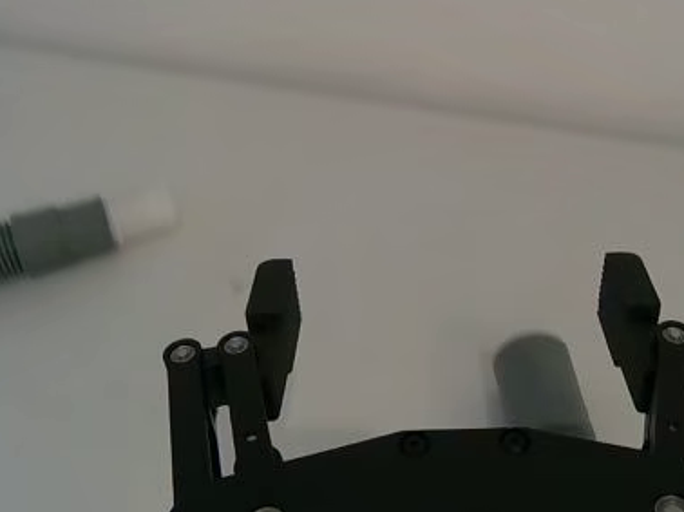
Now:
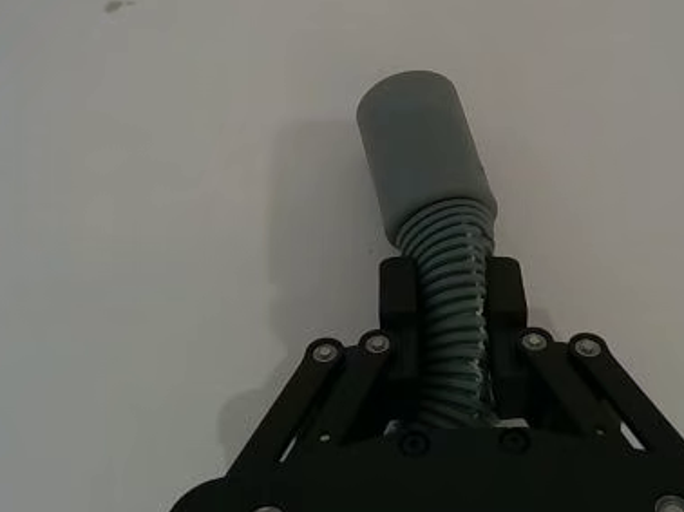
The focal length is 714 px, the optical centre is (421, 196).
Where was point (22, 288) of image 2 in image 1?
hidden
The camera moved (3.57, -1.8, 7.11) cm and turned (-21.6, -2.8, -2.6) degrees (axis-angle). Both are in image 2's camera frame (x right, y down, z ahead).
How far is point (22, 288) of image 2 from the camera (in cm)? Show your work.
In image 1: hidden, so can't triangulate
Estimated depth ≈ 17.5 cm
